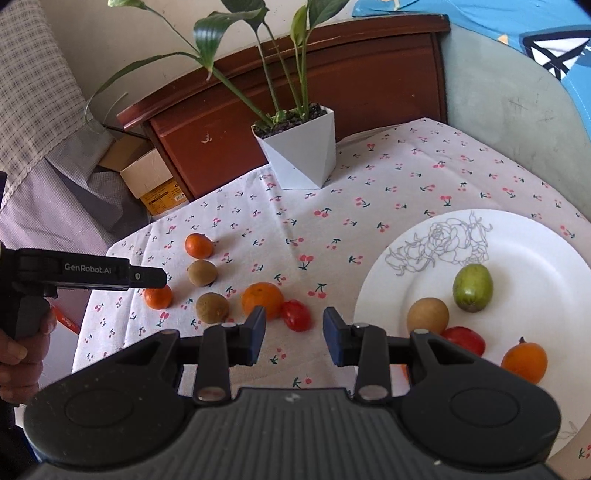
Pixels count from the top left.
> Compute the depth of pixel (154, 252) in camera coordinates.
33.9 centimeters
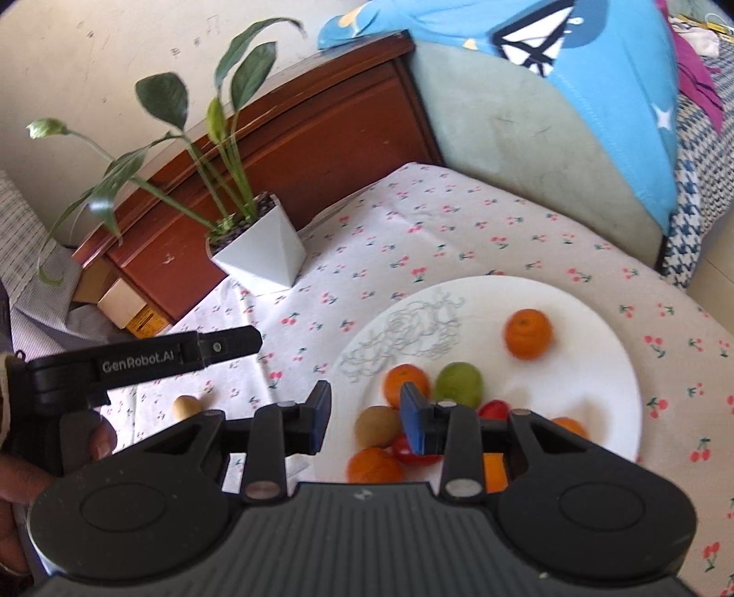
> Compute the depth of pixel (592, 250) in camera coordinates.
22.1 centimeters
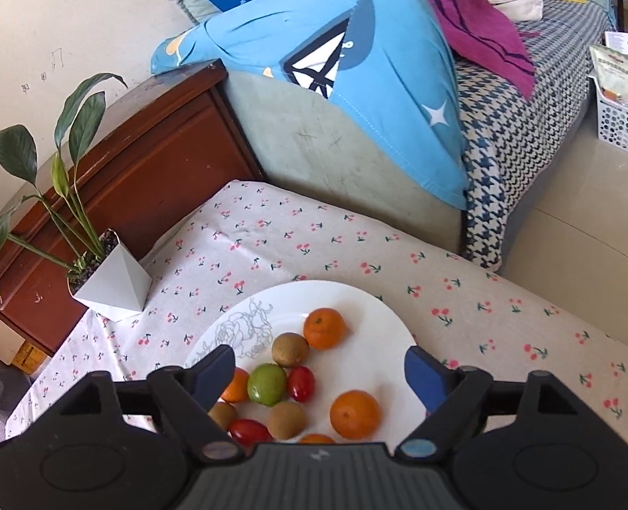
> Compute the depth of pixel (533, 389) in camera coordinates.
6.9 centimeters
